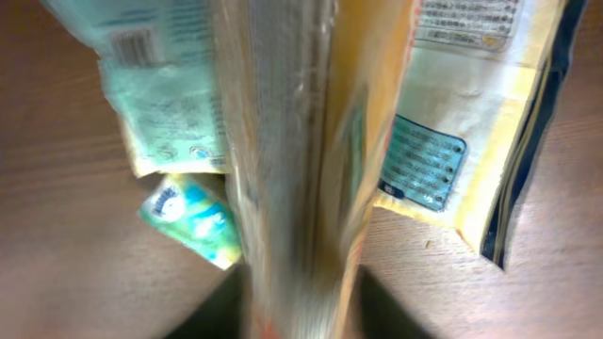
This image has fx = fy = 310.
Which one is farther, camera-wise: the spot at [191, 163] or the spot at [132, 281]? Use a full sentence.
Of the spot at [191, 163] and the spot at [132, 281], the more distant from the viewpoint is the spot at [132, 281].
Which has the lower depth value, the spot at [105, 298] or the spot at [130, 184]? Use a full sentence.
Measured from the camera, the closer of the spot at [105, 298] and the spot at [130, 184] is the spot at [130, 184].
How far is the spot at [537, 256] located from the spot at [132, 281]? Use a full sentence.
Between the spot at [537, 256] and the spot at [132, 281], the distance is 13.2 in.
